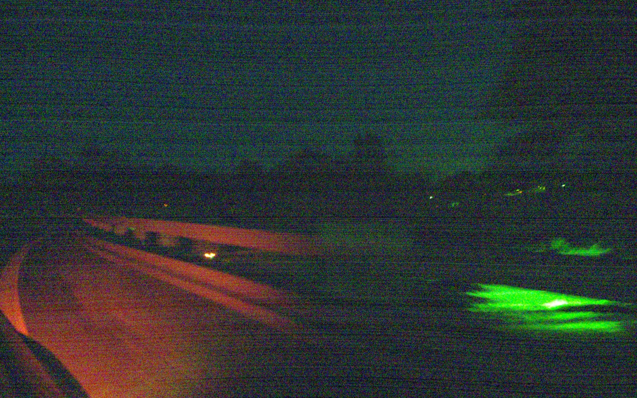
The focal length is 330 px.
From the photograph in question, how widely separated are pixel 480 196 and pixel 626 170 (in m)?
3.97

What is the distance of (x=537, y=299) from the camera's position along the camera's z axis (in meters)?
1.70

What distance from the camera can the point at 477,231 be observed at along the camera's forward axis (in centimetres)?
887

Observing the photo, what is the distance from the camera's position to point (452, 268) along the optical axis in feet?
26.0

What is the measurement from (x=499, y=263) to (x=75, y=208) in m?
78.9

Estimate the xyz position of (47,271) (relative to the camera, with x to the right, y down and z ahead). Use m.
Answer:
(-8.38, 2.26, 10.42)

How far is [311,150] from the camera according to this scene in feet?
208

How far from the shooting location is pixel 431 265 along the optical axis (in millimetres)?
7596

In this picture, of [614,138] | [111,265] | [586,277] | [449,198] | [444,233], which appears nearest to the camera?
[111,265]

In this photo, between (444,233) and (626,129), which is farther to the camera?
(626,129)

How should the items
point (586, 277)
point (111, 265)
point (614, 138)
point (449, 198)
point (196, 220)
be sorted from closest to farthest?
point (111, 265), point (449, 198), point (614, 138), point (586, 277), point (196, 220)

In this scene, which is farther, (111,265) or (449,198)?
(449,198)

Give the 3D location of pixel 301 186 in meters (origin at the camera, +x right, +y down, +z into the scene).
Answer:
(-2.18, -2.04, 60.24)

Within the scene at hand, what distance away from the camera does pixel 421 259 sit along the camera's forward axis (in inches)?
313

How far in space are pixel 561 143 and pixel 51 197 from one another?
256 ft

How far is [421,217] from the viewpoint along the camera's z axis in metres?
8.03

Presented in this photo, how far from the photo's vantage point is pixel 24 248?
17.9m

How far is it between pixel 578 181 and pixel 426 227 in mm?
7652

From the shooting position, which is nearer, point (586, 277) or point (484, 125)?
point (484, 125)

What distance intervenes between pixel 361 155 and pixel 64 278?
5880cm

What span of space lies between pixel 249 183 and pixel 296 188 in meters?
15.8

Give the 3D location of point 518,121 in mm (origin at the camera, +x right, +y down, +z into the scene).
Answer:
(6286, -2269, 10175)

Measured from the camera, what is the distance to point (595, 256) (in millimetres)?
27759
